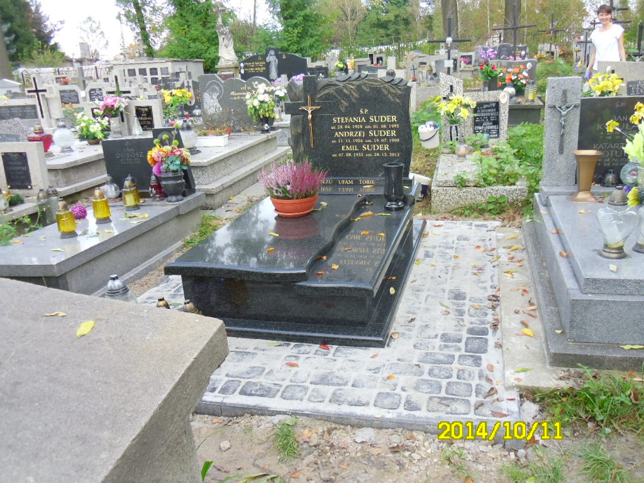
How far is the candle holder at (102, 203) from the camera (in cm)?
360.5
